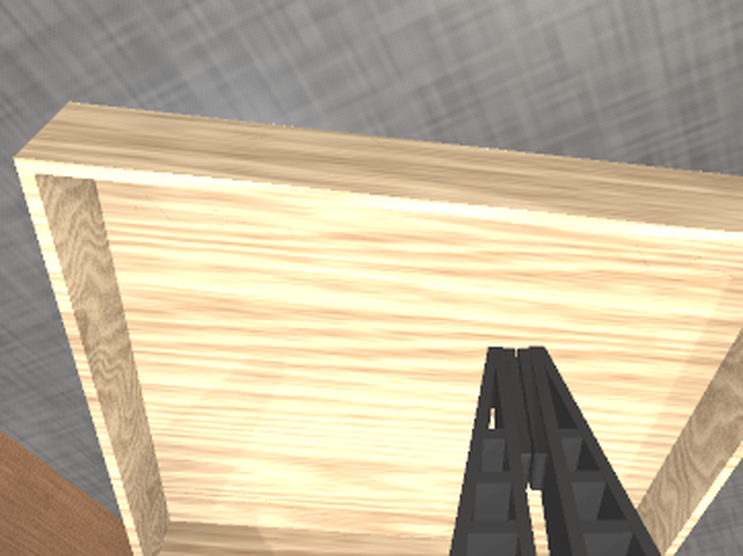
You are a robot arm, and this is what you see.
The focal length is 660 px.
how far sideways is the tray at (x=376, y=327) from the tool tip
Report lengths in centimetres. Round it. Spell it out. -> Left four centimetres
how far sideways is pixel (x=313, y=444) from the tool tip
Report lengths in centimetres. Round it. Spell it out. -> Left seven centimetres
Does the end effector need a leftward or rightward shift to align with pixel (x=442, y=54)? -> Left
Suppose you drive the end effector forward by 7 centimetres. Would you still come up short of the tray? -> Yes
